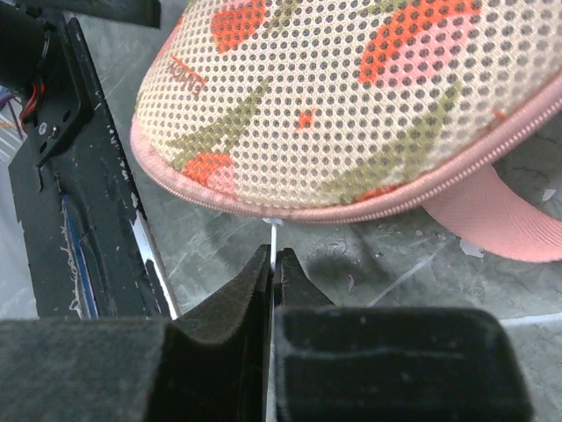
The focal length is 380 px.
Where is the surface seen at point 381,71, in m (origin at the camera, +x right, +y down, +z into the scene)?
(0.027, -0.037, 0.100)

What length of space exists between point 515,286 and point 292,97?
0.303 feet

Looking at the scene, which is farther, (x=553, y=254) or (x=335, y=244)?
(x=335, y=244)

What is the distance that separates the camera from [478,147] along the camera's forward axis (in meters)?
0.09

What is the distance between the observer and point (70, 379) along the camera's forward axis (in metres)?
0.03

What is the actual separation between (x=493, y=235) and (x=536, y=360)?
4.0 cm

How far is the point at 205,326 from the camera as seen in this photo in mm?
74

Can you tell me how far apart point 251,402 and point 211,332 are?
3.6 cm

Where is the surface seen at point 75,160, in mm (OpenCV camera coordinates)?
(-152, -37, 284)

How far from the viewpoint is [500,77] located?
8.6 cm

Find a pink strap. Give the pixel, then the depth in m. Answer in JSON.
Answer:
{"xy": [517, 225], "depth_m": 0.117}

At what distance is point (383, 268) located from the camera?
0.14 m

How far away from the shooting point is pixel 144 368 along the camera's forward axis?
0.03 m

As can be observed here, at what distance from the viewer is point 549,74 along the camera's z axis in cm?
8.2

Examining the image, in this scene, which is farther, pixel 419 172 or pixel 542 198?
pixel 542 198

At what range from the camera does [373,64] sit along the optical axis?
100mm

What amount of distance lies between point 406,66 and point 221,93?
2.27 inches

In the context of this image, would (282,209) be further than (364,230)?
No
